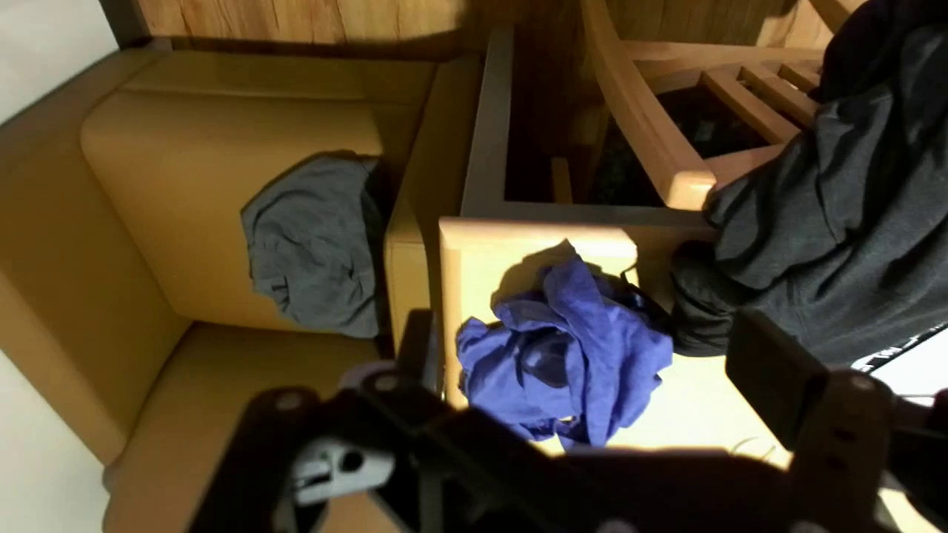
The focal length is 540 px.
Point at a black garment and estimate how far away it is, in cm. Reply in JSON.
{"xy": [831, 250], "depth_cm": 36.5}
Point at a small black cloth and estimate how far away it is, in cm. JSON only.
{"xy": [314, 223], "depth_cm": 86.4}
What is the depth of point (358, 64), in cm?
107.8
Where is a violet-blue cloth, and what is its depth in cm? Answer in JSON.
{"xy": [544, 361], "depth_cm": 57.6}
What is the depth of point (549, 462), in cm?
8.5
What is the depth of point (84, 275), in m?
0.91
